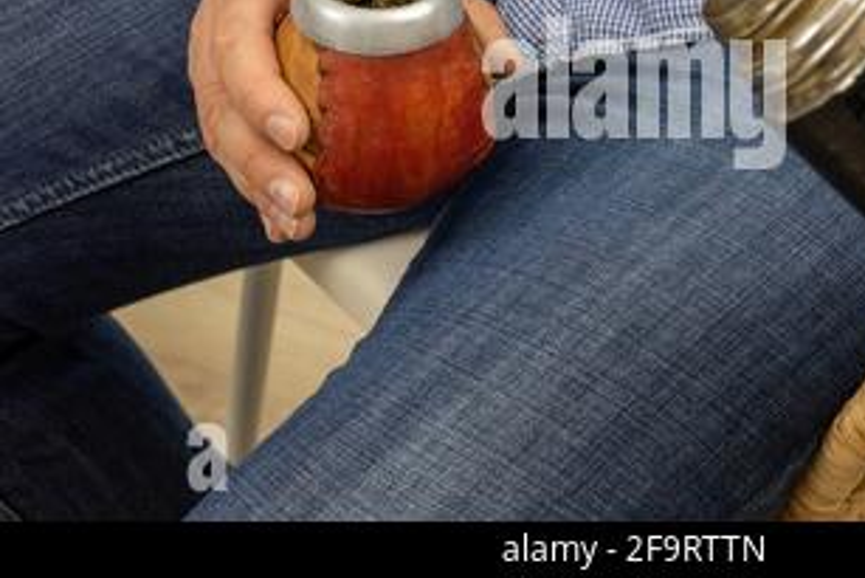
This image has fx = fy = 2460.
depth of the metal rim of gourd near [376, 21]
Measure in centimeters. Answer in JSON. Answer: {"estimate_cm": 94.8}
